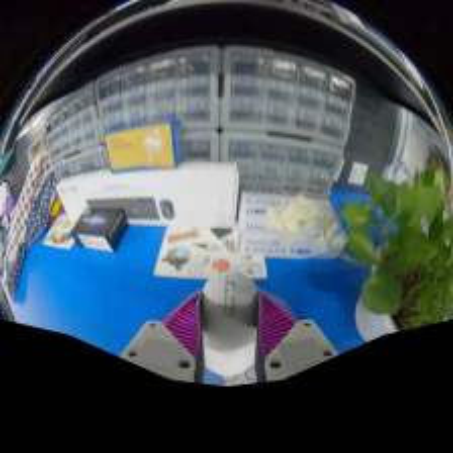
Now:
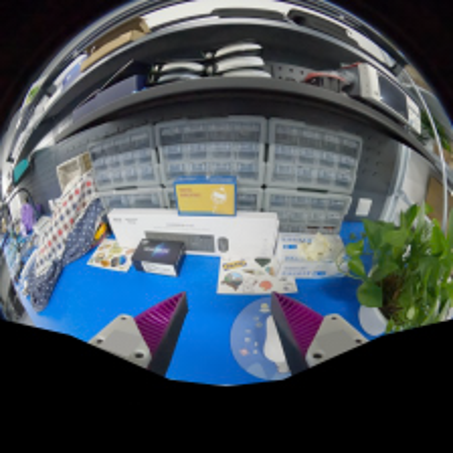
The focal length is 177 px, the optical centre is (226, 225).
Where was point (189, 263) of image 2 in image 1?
[129, 235]
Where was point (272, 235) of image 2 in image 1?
[230, 195]
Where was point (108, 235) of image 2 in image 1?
[64, 210]
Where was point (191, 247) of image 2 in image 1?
[132, 215]
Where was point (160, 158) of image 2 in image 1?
[99, 113]
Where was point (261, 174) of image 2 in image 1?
[215, 114]
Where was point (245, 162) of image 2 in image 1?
[193, 100]
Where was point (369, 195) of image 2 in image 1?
[364, 159]
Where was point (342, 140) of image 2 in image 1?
[329, 76]
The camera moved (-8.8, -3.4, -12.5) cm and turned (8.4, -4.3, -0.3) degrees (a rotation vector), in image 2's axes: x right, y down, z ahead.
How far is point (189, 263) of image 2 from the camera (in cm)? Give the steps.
In image 1: (129, 235)
Lens distortion: too large to triangulate
Estimated depth: about 50.5 cm
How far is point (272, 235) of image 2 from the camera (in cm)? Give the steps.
In image 1: (230, 195)
Lens distortion: small
Corrected for the turn = (230, 195) rotated by (-8.4, 4.3, 0.3) degrees = (243, 221)
Parallax in x = 243 - 272 = -29 px
Pixels from centre = 243 - 226 = 17 px
Depth = (focal length * move right - pixels from centre * move ahead) / parallax = (177 * (-8.8) - 17 * (-12.5)) / (-29) = (-1557.6 - (-212.5)) / (-29) = -1345.1 / (-29) = 46.4 cm
